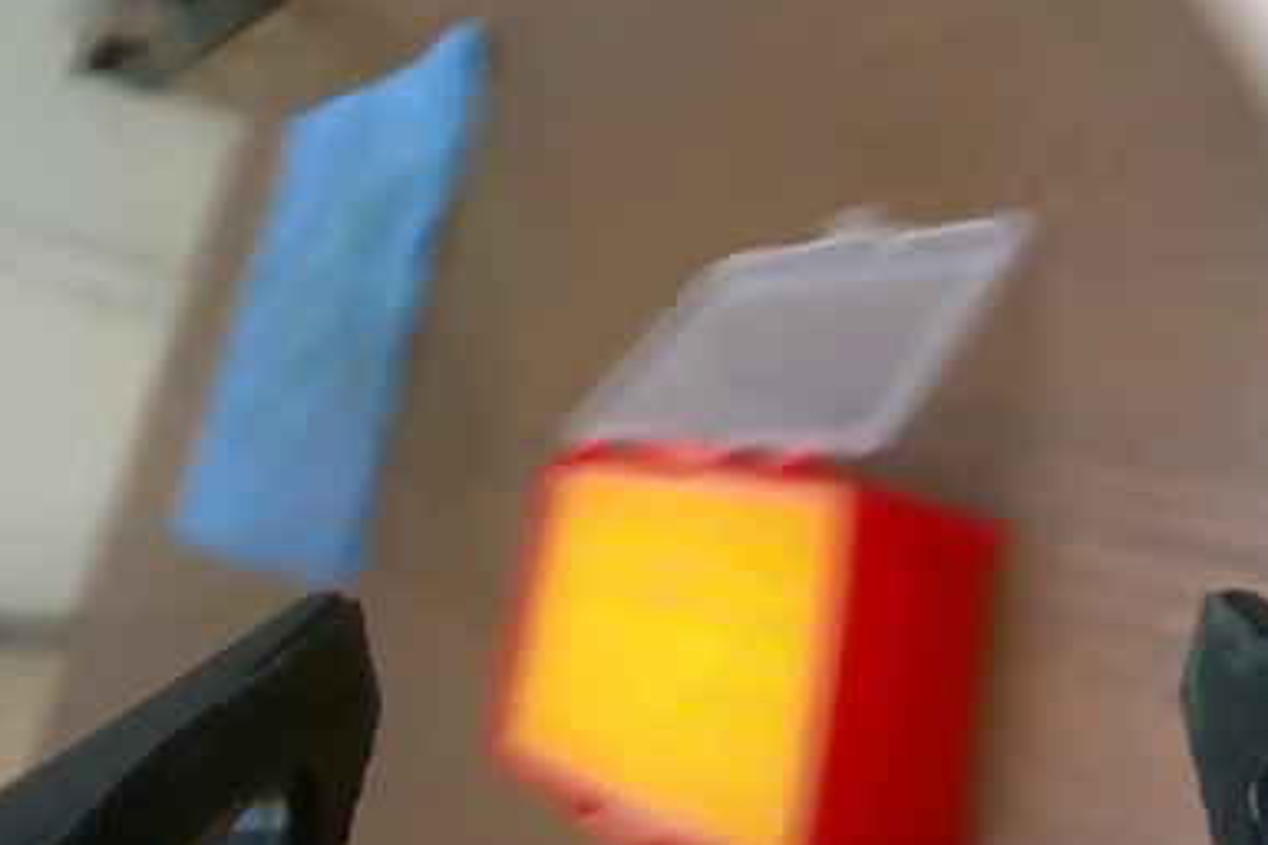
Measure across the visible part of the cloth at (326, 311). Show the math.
Physical size ≈ 31.5 cm
Endpoints: (260, 569), (388, 77)
Size in pixels = √((388 − 260)² + (569 − 77)²) = 508 px
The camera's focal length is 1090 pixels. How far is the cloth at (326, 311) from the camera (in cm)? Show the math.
Depth = focal length × physical size ÷ size in pixels = 1090 × 31.5 ÷ 508 = 67.6 cm
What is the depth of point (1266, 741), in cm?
8.3
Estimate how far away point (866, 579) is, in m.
0.236
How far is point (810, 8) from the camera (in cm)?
39.9
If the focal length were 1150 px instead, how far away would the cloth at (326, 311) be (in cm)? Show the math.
Depth = focal length × physical size ÷ size in pixels = 1150 × 31.5 ÷ 508 = 71.3 cm
